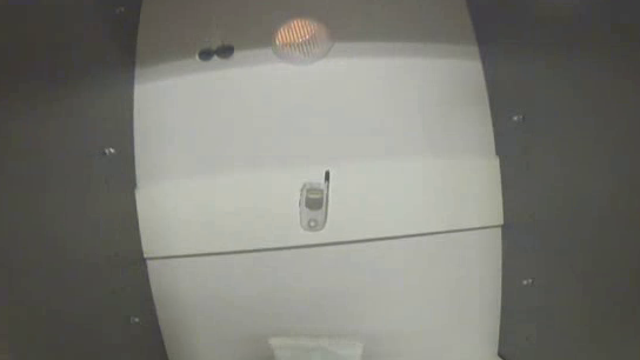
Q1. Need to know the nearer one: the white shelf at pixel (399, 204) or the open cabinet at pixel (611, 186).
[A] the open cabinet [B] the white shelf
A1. [A] the open cabinet

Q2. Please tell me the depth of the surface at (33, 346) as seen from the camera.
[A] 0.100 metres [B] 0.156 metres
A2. [B] 0.156 metres

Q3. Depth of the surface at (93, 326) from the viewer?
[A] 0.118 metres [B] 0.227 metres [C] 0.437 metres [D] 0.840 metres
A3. [B] 0.227 metres

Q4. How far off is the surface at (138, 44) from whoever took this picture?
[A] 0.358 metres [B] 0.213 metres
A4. [A] 0.358 metres

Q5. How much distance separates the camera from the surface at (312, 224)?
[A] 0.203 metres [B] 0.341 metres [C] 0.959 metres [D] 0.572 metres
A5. [B] 0.341 metres

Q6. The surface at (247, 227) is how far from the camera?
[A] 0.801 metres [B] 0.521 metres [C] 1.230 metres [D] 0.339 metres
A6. [D] 0.339 metres

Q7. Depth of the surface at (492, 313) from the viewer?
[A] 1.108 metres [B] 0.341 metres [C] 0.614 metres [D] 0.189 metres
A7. [B] 0.341 metres

